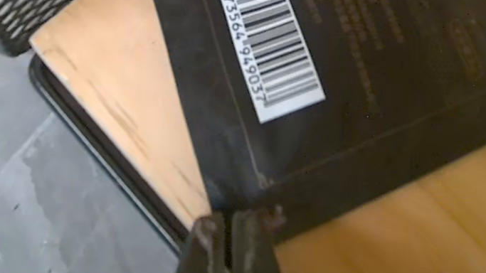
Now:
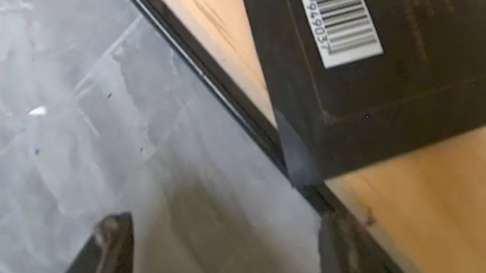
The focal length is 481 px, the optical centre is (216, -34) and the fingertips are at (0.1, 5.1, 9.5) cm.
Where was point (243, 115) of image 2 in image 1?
[162, 225]
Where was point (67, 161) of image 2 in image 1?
out of view
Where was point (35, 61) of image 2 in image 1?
out of view
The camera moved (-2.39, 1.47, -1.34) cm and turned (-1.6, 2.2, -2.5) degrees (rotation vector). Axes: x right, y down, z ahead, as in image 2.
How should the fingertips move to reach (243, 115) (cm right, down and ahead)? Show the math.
Same point in image 1: (162, 225)
Lens distortion: small
Corrected for the turn = (162, 225) rotated by (1.6, -2.2, 2.5) degrees = (133, 206)
Shift in x = 133 - 243 = -110 px
Pixels from centre = 133 - 216 = -83 px
Depth = (focal length * move right - pixels from centre * move ahead) / shift = (481 * (-2.39) - (-83) * (-1.34)) / (-110) = (-1149.59 - 111.22) / (-110) = -1260.81 / (-110) = 11.5 cm
Right of the camera ≈ 0.6 cm
Down from the camera ≈ 3.3 cm
Offset = (right, down, depth) - fingertips = (0.6, 3.3, 11.5) - (0.1, 5.1, 9.5) = (0.5, -1.8, 2.0) cm
Between the fingers? no
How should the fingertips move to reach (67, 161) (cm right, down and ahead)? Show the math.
Same point in image 1: out of view, so can't triangulate
Estimated depth ≈ 11.0 cm
Right of the camera ≈ -3.4 cm
Down from the camera ≈ 4.2 cm
Offset = (right, down, depth) - fingertips = (-3.4, 4.2, 11.0) - (0.1, 5.1, 9.5) = (-3.5, -0.9, 1.5) cm
Between the fingers? no
